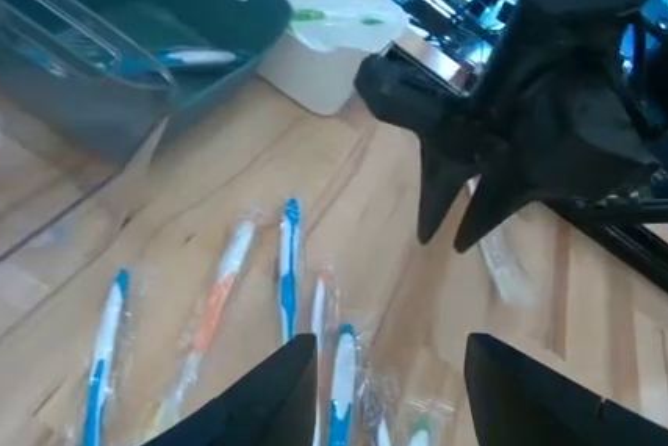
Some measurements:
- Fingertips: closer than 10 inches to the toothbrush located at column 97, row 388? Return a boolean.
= True
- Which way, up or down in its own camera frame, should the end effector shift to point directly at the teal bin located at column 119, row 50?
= up
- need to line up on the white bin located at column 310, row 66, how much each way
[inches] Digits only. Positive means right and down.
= -2.0, -2.5
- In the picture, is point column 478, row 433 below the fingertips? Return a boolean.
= True
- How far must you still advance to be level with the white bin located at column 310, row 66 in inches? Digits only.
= 15.0
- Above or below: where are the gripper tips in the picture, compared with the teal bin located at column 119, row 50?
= Below
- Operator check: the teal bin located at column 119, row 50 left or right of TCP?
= left
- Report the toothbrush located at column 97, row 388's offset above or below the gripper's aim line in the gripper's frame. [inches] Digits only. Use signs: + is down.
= 3.5
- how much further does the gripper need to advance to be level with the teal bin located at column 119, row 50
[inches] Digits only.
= 7.2
